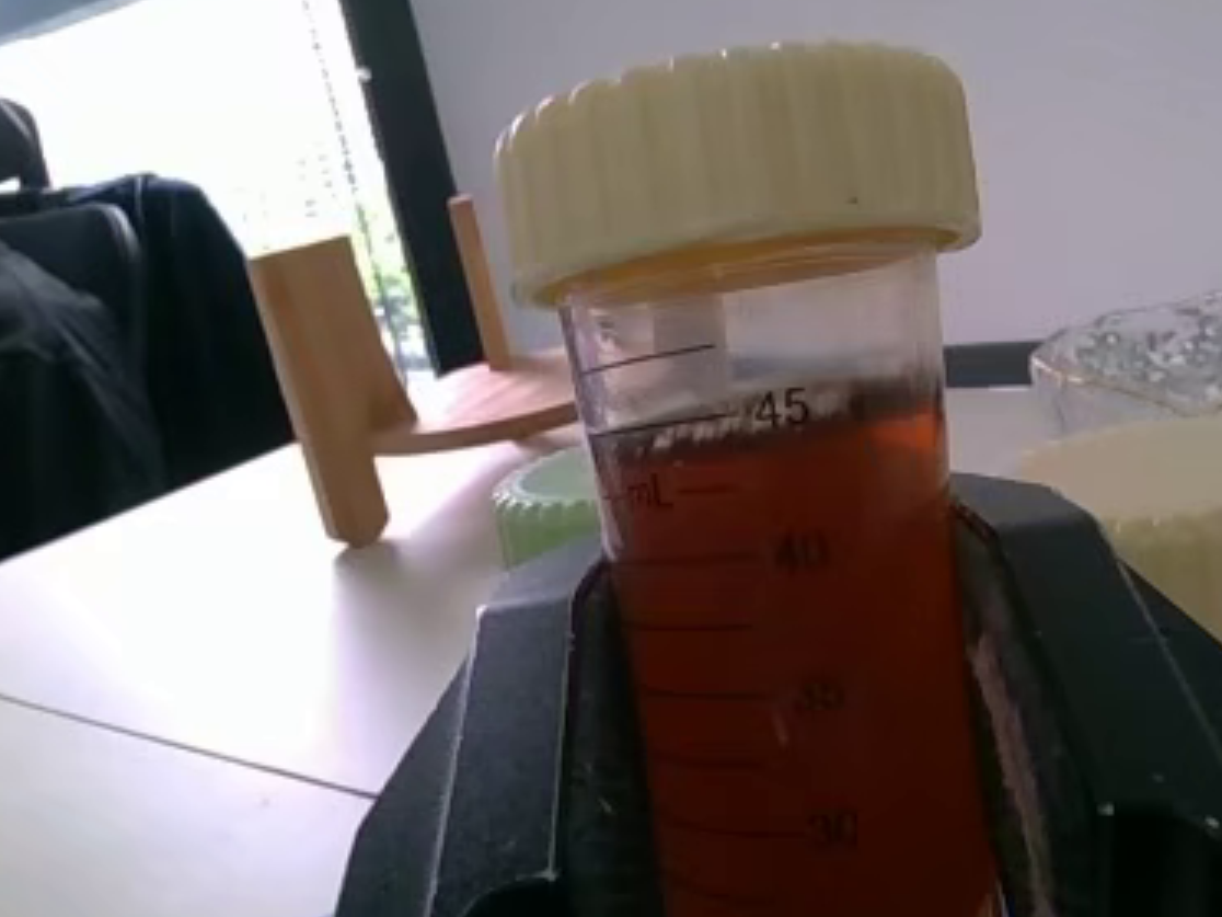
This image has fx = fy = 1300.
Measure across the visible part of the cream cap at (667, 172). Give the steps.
True span ≈ 3.1 cm
Endpoints: (499, 196), (968, 131)
Span in pixels = sqrt((968 - 499)^2 + (196 - 131)^2) = 473 px
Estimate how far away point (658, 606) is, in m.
0.09
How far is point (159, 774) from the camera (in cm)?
42.2
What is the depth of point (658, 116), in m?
0.08
